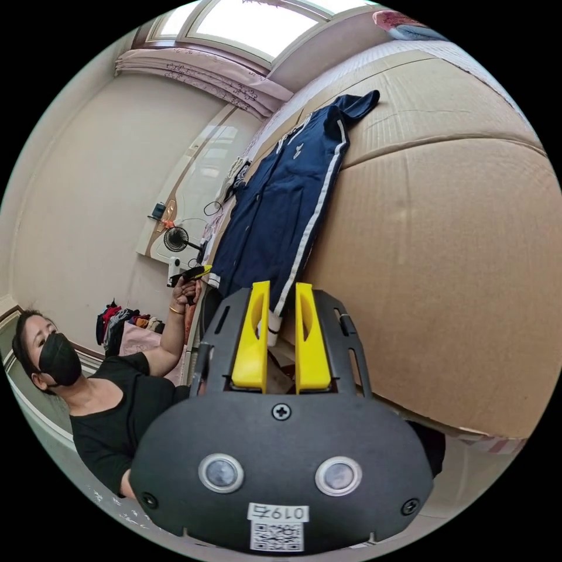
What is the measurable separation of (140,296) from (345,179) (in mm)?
3521

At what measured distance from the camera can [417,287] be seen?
210 millimetres

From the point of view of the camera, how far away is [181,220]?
241.7 cm

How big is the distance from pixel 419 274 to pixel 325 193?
0.313 metres

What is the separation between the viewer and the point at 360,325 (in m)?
0.279

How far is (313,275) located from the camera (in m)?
0.411

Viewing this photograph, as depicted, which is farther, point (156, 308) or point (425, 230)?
point (156, 308)

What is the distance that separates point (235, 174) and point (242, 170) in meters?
0.157

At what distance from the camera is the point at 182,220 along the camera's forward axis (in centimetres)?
242.5

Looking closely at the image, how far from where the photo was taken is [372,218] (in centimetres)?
30.5

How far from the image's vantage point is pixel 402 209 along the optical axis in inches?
9.81

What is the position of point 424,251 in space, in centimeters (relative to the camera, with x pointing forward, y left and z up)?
(20.8, -23.0, 5.8)

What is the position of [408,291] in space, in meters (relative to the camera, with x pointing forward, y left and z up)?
(0.221, -0.202, -0.007)

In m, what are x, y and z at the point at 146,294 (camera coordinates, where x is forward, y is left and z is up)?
(2.449, 2.571, -0.145)

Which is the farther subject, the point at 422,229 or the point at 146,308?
the point at 146,308

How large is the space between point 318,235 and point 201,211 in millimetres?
2873

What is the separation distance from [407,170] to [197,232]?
3006 mm

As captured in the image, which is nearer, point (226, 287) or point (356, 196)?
point (356, 196)

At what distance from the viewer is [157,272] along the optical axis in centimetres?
250.8

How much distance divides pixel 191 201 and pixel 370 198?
3.081 m

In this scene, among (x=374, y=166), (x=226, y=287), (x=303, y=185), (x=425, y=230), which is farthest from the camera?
(x=226, y=287)

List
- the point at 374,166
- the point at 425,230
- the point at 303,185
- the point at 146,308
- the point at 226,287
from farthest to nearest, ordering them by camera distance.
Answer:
the point at 146,308
the point at 226,287
the point at 303,185
the point at 374,166
the point at 425,230

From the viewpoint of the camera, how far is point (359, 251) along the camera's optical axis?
0.319m
